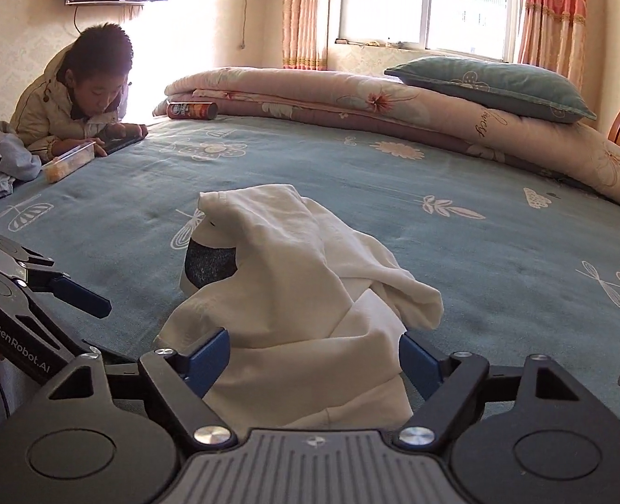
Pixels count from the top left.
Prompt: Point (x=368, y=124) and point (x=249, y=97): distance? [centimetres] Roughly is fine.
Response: Approximately 49 cm

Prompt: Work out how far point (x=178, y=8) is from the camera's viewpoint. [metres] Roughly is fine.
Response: Approximately 1.74 m

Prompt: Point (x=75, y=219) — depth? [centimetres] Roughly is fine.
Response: Approximately 47 cm

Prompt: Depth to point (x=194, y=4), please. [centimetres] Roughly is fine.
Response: Approximately 184 cm

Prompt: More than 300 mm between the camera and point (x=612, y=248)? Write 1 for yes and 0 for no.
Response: 1

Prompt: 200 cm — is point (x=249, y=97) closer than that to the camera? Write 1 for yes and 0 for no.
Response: 1

